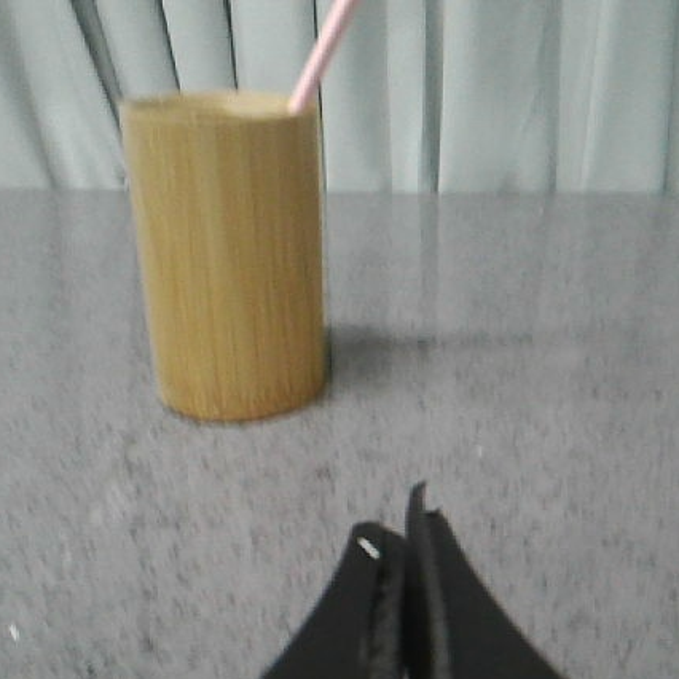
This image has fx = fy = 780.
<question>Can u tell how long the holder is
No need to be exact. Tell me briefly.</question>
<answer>About 0.15m.</answer>
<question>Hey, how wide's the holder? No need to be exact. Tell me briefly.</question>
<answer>Close to 0.08m.</answer>
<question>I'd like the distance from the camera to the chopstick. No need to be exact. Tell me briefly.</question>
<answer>About 0.33m from the camera.</answer>
